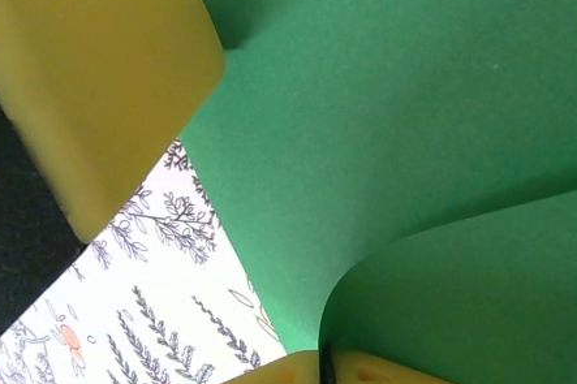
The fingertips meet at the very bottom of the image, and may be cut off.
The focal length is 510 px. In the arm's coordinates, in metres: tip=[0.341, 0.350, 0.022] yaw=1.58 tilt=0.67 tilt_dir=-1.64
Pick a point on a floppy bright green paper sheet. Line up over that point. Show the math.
Floppy bright green paper sheet: at (470, 42)
Where the gripper would land: (353, 346)
Offset right in the image ≈ 0.019 m
Offset up in the image ≈ 0.059 m
Image right, in the arm's axes = (cos(yaw), sin(yaw)) = (cos(1.58), sin(1.58)) = (-0.009, 1.000)
Image up, in the arm's axes = (-sin(yaw), cos(yaw)) = (-1.000, -0.009)
Move = offset right × image right + offset up × image up = 0.019 × (-0.009, 1.000) + 0.059 × (-1.000, -0.009) = (-0.059, 0.018) m
New position = tip + move = (0.341, 0.350) + (-0.059, 0.018) = (0.282, 0.368) m
Distance to move = √((-0.059)² + 0.018²) = 0.062 m
Lined up before the move (within 0.02 m)? 0.062 ≥ 0.02, so no
